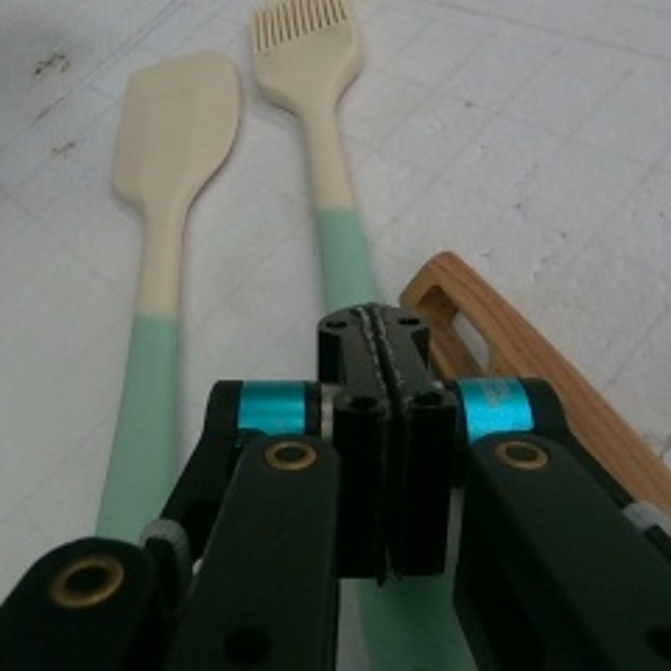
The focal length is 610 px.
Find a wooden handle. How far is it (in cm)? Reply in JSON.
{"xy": [445, 292], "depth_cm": 11.0}
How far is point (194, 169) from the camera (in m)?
0.17
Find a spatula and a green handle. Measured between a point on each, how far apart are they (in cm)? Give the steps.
Spatula: pixel (180, 118), depth ≈ 18.1 cm
Green handle: pixel (141, 473), depth ≈ 12.0 cm
Offset across the image ≈ 9.2 cm
Depth offset = 18.1 - 12.0 = 6.1 cm
Distance = √(offset across the image² + depth offset²) = √(9.2² + 6.1²) = 11.0 cm
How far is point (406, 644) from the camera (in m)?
0.08
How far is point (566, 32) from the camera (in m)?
0.15
